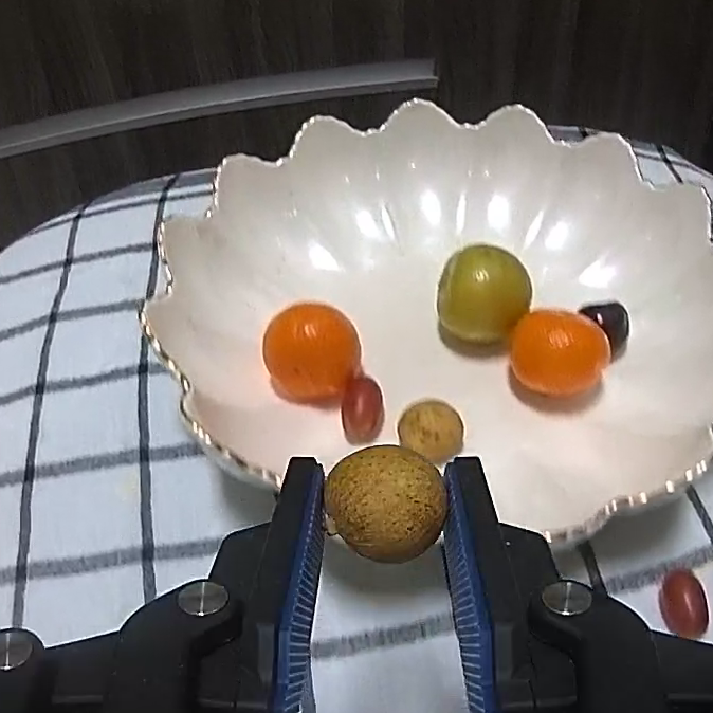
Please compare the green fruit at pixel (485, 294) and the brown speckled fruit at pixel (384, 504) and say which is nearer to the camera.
brown speckled fruit

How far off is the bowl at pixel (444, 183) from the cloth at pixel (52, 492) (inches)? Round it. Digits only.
11

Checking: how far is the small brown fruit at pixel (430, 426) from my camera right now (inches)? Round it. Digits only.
10

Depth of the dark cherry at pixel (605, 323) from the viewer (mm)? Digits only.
304

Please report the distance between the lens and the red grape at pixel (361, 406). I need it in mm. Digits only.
280

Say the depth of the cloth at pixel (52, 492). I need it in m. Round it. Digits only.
0.27

